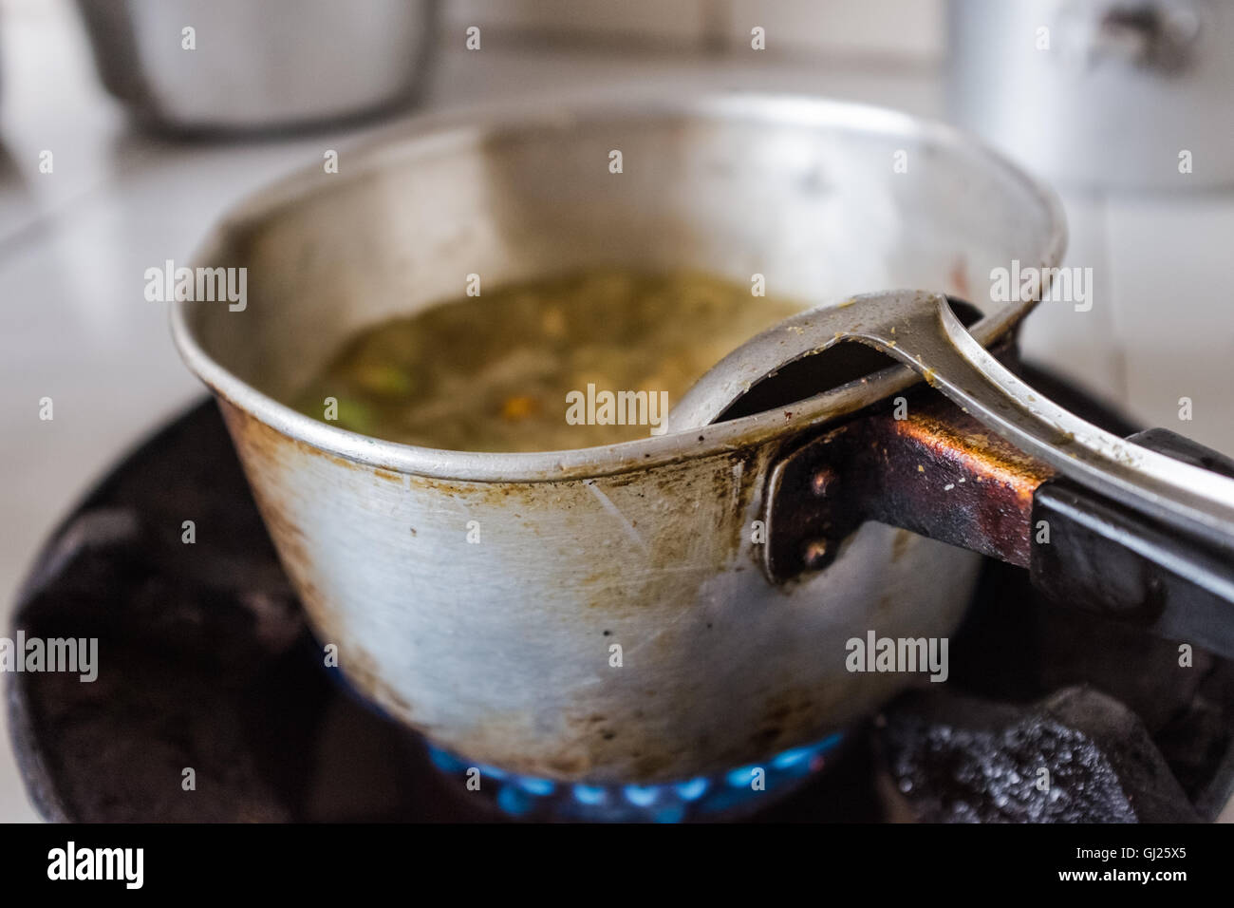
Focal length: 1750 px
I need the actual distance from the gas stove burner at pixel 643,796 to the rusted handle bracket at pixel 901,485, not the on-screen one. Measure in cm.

11.6

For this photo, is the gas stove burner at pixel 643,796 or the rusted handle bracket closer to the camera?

rusted handle bracket

